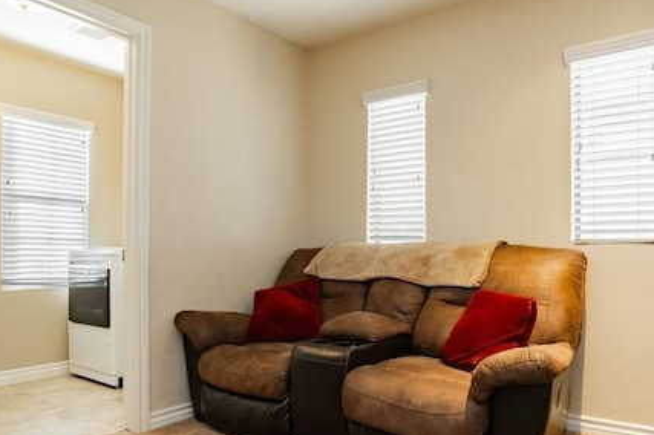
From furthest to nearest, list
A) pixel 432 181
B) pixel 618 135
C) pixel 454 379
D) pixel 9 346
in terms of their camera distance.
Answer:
pixel 9 346 → pixel 432 181 → pixel 618 135 → pixel 454 379

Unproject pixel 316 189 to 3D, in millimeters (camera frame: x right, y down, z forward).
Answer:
(-74, -225, 4104)

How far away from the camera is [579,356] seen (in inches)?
104

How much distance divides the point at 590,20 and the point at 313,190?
2.32m

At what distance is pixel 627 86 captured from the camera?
8.57 ft

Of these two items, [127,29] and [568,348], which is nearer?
[568,348]

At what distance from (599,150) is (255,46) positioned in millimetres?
2513

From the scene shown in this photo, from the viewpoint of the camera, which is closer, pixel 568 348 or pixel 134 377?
pixel 568 348

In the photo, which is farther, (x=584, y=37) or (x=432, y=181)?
(x=432, y=181)

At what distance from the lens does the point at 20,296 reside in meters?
4.30

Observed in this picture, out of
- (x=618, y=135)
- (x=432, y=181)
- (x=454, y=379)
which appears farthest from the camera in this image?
(x=432, y=181)

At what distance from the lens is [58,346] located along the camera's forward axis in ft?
14.7

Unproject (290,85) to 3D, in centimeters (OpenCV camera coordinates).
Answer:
(-27, -105, 408)

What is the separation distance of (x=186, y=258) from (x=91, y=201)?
204 centimetres

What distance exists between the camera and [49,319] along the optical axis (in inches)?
175

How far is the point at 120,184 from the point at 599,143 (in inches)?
167

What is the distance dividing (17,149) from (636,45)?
15.1 feet

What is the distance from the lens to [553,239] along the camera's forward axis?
278 centimetres

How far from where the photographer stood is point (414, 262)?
2.99 m

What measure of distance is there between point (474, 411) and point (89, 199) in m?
4.15

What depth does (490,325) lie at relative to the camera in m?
2.31

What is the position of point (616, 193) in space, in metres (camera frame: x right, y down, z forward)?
(1.63, -0.14, 2.60)

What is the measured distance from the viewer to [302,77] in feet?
13.8
